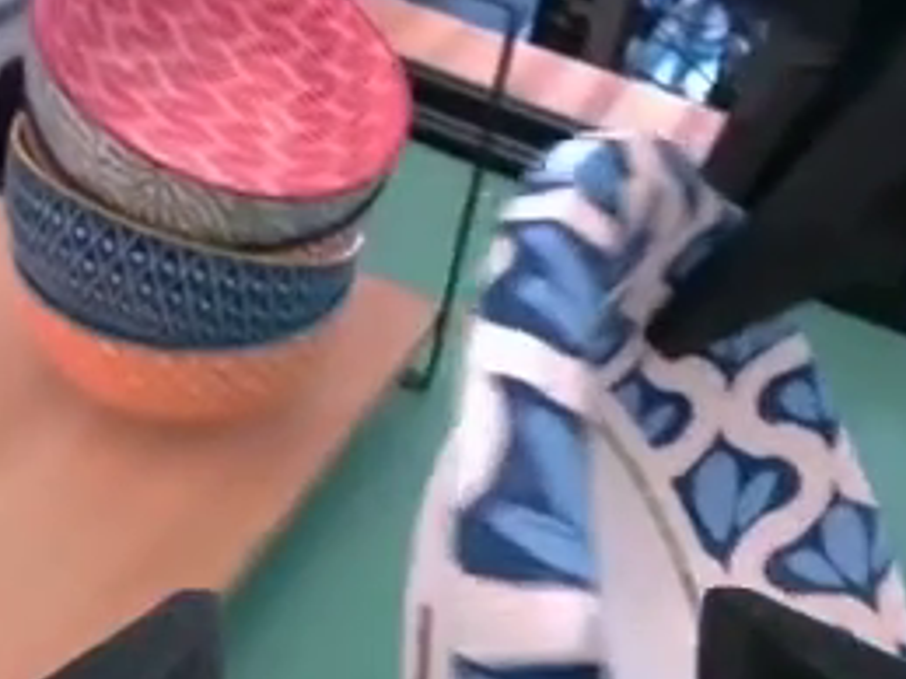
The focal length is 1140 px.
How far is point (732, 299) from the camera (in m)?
0.197
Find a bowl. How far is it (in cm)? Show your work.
Pixel: (222, 96)
Opposite edges: (32, 8), (397, 160)
Size in the image = sqrt((397 - 32)^2 + (160 - 8)^2) = 395 px
Actual size ≈ 12.0 cm
Depth = focal length * actual size / size in the image = 1140 * 12.0 / 395 = 34.6 cm
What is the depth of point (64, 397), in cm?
42.5
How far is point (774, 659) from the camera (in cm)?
9.0
